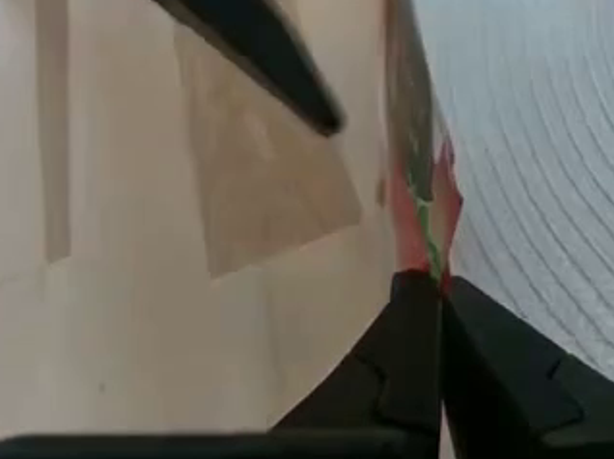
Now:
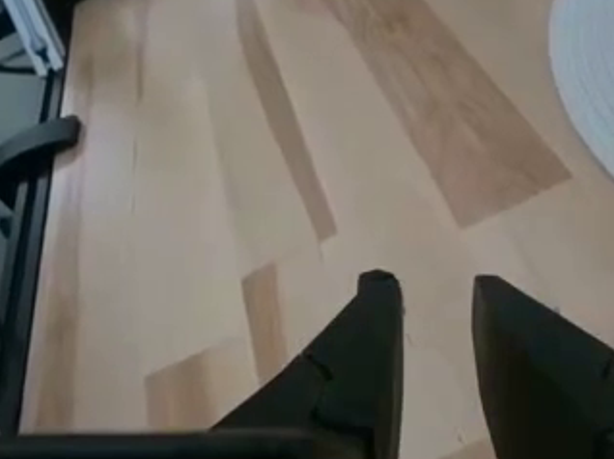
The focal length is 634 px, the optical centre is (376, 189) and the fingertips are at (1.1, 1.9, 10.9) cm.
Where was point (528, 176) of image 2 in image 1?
[313, 213]
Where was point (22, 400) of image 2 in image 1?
out of view
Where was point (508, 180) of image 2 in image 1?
[287, 211]
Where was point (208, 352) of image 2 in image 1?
out of view
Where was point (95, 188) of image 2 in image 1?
out of view
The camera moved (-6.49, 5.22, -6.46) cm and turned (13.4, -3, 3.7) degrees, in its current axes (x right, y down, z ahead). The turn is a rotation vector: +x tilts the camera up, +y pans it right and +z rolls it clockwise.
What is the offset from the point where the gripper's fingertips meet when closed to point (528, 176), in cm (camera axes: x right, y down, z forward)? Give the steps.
In image 1: (313, 213)
Lens distortion: small
With the camera's turn undone = (313, 213) rotated by (-13.4, 3, -3.7) degrees = (351, 368)
Shift in y = 368 - 176 = 192 px
Pixels from centre = 368 - 189 = 179 px
Depth = (focal length * move down - pixels from centre * move ahead) / shift = (634 * 5.22 - 179 * (-6.46)) / 192 = (3309.48 - (-1156.34)) / 192 = 4465.82 / 192 = 23.3 cm
Right of the camera = (x - centre x) * depth / focal length = (528 - 376) * 23.3 / 634 = 5.6 cm
Down from the camera = (y - centre y) * depth / focal length = (176 - 189) * 23.3 / 634 = -0.5 cm
Offset = (right, down, depth) - fingertips = (5.6, -0.5, 23.3) - (1.1, 1.9, 10.9) = (4.5, -2.4, 12.4) cm
Between the fingers? no
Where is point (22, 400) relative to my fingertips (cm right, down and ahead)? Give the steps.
In image 1: out of view, so can't triangulate
Depth by eye ~ 24.4 cm
Right of the camera ~ -13.8 cm
Down from the camera ~ 8.2 cm
Offset = (right, down, depth) - fingertips = (-13.8, 8.2, 24.4) - (1.1, 1.9, 10.9) = (-14.9, 6.3, 13.5) cm
Between the fingers? no
